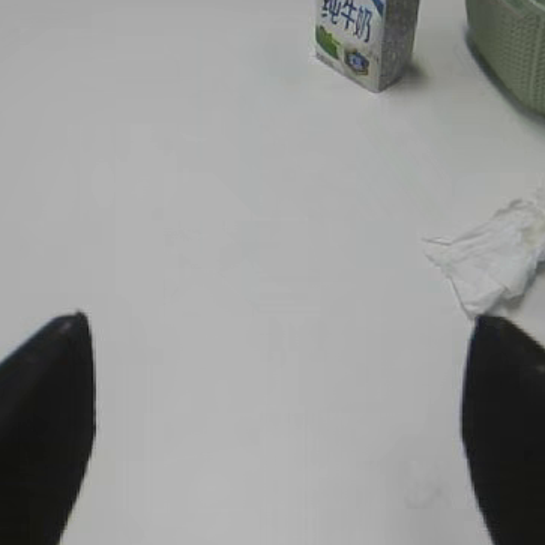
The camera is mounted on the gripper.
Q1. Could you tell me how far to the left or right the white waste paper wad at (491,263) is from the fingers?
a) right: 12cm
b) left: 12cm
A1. a

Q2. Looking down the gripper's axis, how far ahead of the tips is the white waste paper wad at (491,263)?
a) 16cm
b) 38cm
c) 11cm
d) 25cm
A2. d

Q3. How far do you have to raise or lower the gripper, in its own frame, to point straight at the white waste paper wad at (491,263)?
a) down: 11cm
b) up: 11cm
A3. a

